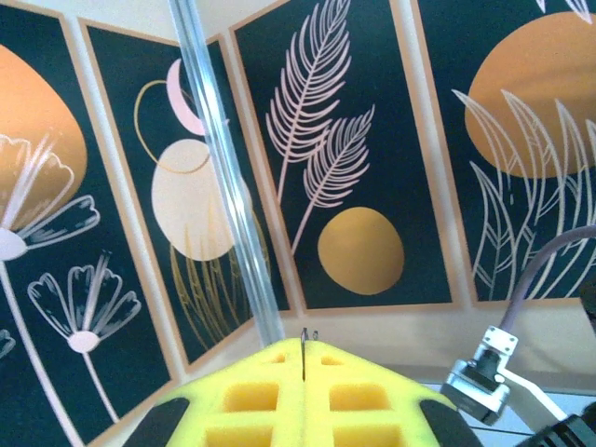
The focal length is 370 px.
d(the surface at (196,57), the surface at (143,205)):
14 inches.
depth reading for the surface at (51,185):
20 inches.
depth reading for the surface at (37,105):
20 inches.
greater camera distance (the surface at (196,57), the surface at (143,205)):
The surface at (196,57).
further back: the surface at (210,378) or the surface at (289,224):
The surface at (289,224).
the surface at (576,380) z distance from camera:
22 inches.
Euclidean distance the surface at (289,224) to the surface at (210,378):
29 inches.
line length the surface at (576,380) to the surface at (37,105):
36 inches.
